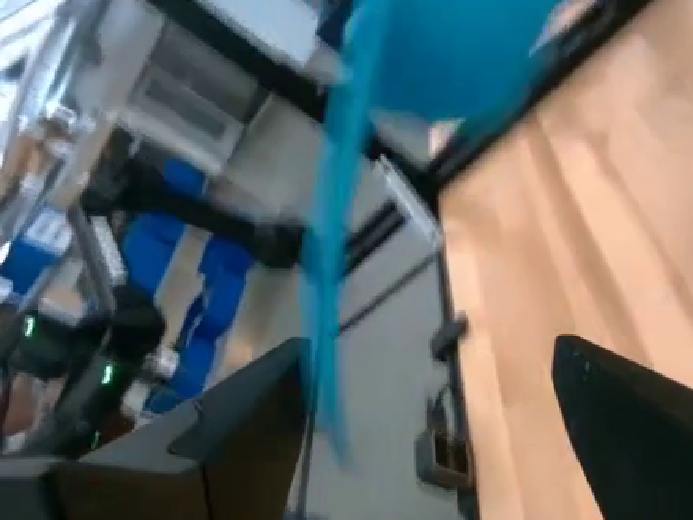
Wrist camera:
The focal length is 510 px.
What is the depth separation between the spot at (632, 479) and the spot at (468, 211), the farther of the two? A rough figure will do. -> Approx. 60 centimetres
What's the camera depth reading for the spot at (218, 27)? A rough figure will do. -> Approx. 62 centimetres
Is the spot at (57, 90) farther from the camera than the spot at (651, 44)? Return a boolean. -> True
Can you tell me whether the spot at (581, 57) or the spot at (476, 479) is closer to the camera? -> The spot at (476, 479)
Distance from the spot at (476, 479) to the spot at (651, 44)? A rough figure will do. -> Approx. 48 centimetres
